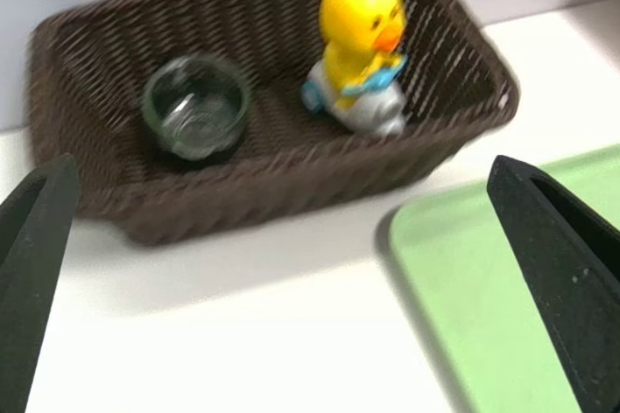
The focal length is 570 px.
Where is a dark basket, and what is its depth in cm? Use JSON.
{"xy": [303, 167], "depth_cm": 32.1}
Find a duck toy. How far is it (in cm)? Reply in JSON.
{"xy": [350, 88], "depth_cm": 40.9}
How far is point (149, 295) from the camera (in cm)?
39.0
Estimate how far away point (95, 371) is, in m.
0.359
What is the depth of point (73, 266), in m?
0.411
